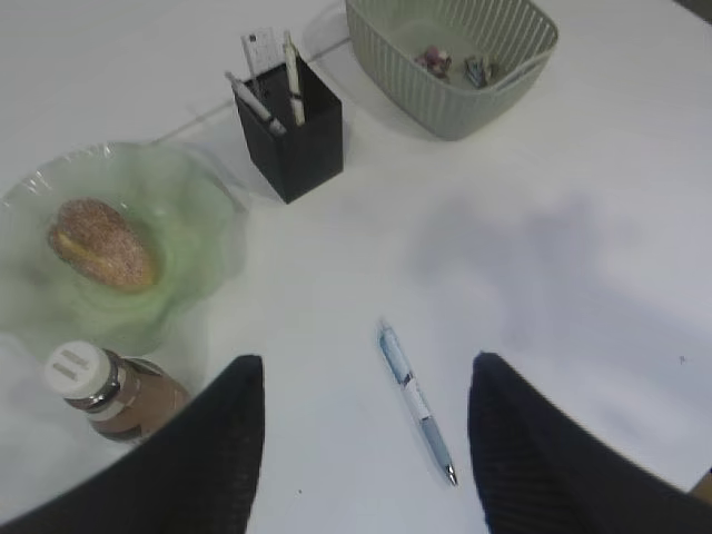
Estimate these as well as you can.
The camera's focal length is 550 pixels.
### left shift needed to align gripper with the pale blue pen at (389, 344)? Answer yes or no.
no

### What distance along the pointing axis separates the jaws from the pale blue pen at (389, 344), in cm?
roughly 31.8 cm

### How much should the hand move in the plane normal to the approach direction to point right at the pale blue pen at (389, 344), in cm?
right: 2.5 cm and down: 17.8 cm

